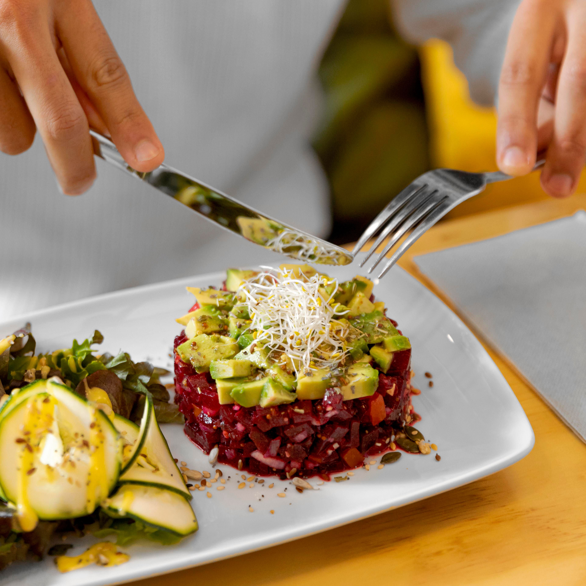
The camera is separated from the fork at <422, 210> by 37.1 centimeters.
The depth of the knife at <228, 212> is 35.2 centimeters.
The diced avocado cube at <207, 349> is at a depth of 33.7 centimeters.
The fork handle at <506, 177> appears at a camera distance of 38.5 centimeters.
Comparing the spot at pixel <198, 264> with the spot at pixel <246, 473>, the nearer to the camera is the spot at pixel <246, 473>.
